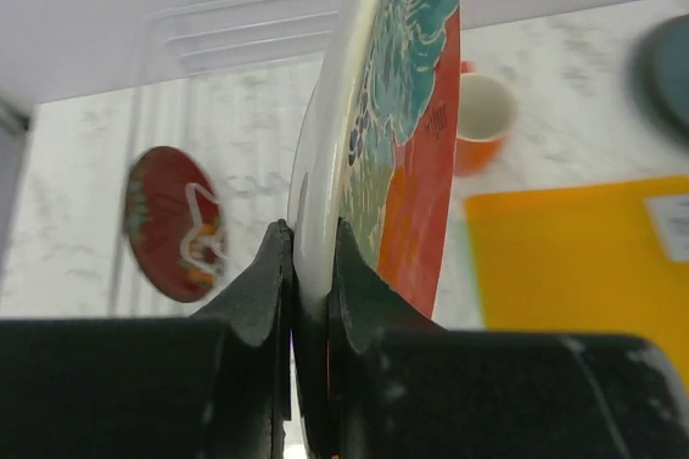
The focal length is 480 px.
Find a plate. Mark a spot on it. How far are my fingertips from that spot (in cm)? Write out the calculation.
Where the fingertips would meet: pixel (313, 232), depth ~ 14.9 cm
Plate: pixel (172, 227), depth ~ 47.5 cm
Forward = object depth - fingertip depth = 47.5 - 14.9 = 32.6 cm
Right of the fingertips ~ -14.4 cm
Down from the fingertips ~ 3.5 cm
Straight-line distance = sqrt(forward**2 + right**2 + down**2) = sqrt(32.6**2 + (-14.4)**2 + 3.5**2) = 35.8 cm
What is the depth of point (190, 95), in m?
0.657
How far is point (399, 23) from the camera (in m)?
0.193
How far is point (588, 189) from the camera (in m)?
0.517
